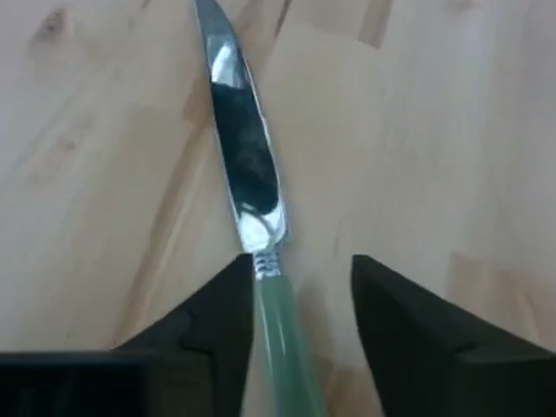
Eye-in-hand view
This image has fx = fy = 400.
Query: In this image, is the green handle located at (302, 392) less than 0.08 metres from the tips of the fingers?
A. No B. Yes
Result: B
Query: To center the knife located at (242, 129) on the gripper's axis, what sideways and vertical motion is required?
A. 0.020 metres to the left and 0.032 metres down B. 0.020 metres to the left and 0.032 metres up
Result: B
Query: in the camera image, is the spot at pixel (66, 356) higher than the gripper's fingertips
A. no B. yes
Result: A
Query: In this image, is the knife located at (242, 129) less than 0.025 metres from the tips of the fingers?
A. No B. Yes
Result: A
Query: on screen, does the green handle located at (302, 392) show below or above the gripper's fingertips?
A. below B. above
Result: A
